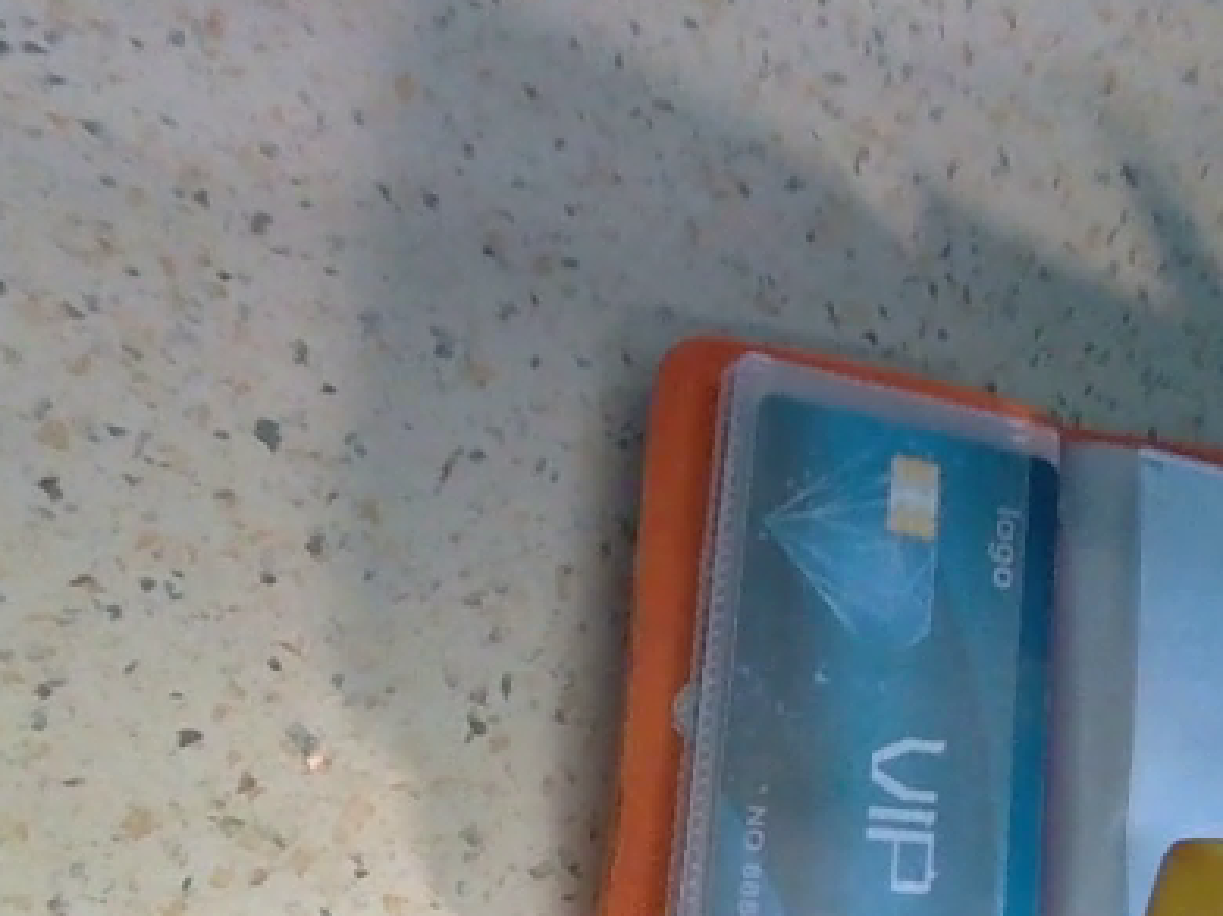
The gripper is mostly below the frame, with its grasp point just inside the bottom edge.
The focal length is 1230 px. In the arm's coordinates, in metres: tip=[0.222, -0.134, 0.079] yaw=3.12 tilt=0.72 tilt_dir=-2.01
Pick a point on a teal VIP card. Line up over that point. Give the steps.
Teal VIP card: pixel (882, 741)
Where the gripper would land: (359, 806)
Error right in the image ≈ 0.068 m
Error up in the image ≈ 0.008 m
Image right, in the arm's axes = (cos(yaw), sin(yaw)) = (cos(3.12), sin(3.12)) = (-1.000, 0.022)
Image up, in the arm's axes = (-sin(yaw), cos(yaw)) = (-0.022, -1.000)
Move = error right × image right + error up × image up = 0.068 × (-1.000, 0.022) + 0.008 × (-0.022, -1.000) = (-0.068, -0.007) m
New position = tip + move = (0.222, -0.134) + (-0.068, -0.007) = (0.154, -0.141) m
Length of the move = √((-0.068)² + (-0.007)²) = 0.068 m
Lined up already (within 0.02 m)? 0.068 ≥ 0.02, so no
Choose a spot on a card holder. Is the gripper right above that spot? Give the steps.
Card holder: pixel (631, 911)
Where the gripper would land: (359, 806)
Error right in the image ≈ 0.032 m
Error up in the image ≈ -0.012 m
Image right, in the arm's axes = (cos(yaw), sin(yaw)) = (cos(3.12), sin(3.12)) = (-1.000, 0.022)
Image up, in the arm's axes = (-sin(yaw), cos(yaw)) = (-0.022, -1.000)
Move = error right × image right + error up × image up = 0.032 × (-1.000, 0.022) + (-0.012) × (-0.022, -1.000) = (-0.032, 0.013) m
New position = tip + move = (0.222, -0.134) + (-0.032, 0.013) = (0.190, -0.121) m
Length of the move = √((-0.032)² + 0.013²) = 0.035 m
Lined up (within 0.02 m)? 0.035 ≥ 0.02, so no
